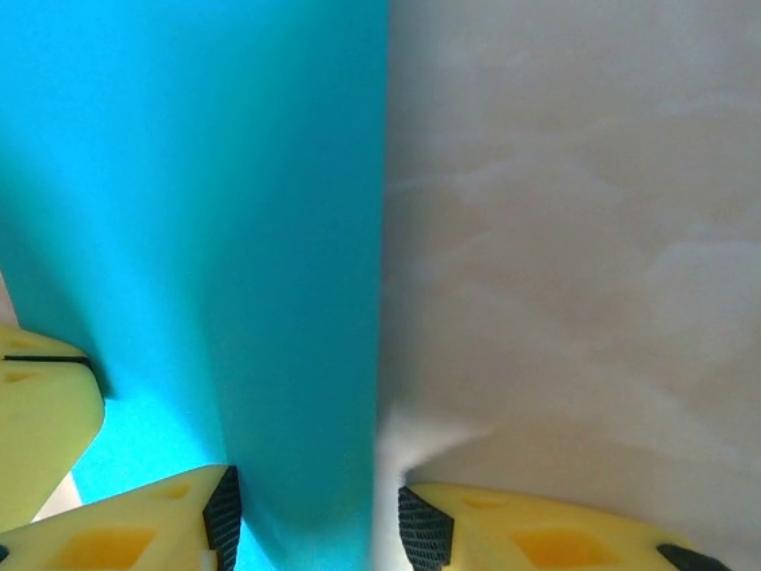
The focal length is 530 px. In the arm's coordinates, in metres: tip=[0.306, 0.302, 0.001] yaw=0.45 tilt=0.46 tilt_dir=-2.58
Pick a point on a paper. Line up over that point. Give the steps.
Paper: pixel (170, 189)
Where the gripper would land: (335, 489)
Offset right in the picture ~ -0.026 m
Offset up in the picture ~ 0.052 m
Picture right, in the arm's axes = (cos(yaw), sin(yaw)) = (cos(0.45), sin(0.45)) = (0.900, 0.435)
Picture up, in the arm's axes = (-sin(yaw), cos(yaw)) = (-0.435, 0.900)
Move = offset right * picture right + offset up * picture up = -0.026 * (0.900, 0.435) + 0.052 * (-0.435, 0.900) = (-0.046, 0.035) m
New position = tip + move = (0.306, 0.302) + (-0.046, 0.035) = (0.260, 0.337) m
Length of the move = sqrt((-0.046)**2 + 0.035**2) = 0.058 m
Lined up already (within 0.02 m)? 0.058 >= 0.02, so no
